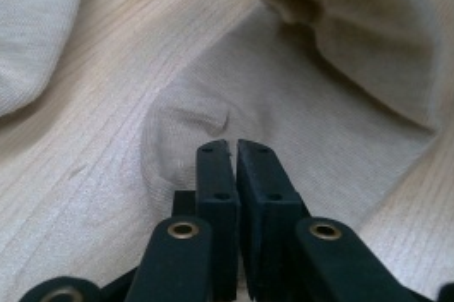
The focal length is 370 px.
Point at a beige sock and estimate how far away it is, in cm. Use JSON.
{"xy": [314, 86], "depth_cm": 13.8}
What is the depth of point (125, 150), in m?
0.122
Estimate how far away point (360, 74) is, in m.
0.133
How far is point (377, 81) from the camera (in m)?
0.131
